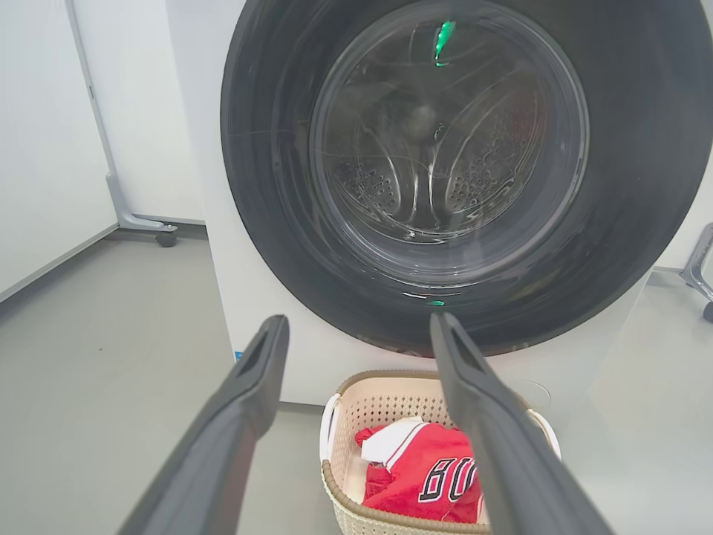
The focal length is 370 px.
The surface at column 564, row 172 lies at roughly 0.396 metres from the camera.
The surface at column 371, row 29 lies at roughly 0.351 metres from the camera.
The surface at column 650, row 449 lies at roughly 0.595 metres from the camera.
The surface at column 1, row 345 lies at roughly 0.755 metres from the camera.
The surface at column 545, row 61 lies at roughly 0.346 metres from the camera.
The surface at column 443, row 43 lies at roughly 0.365 metres from the camera.
